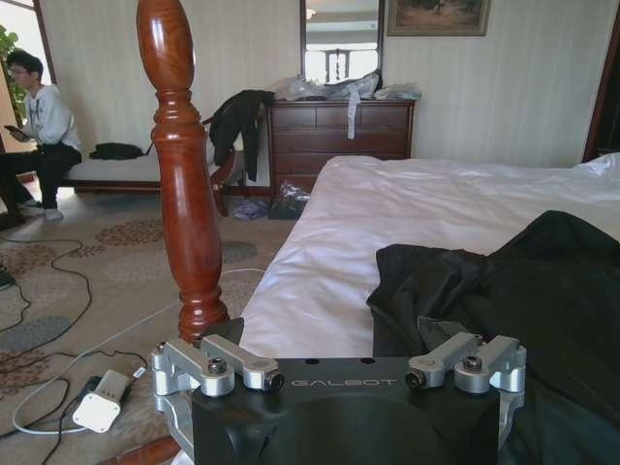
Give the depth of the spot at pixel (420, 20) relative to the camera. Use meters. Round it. Somewhere near 3.15 m.
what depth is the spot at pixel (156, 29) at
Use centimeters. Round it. Its depth is about 55 cm.
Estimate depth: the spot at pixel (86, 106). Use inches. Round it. Roughly 144 in.
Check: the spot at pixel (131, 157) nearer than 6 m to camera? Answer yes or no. yes
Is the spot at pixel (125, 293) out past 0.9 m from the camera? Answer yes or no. yes
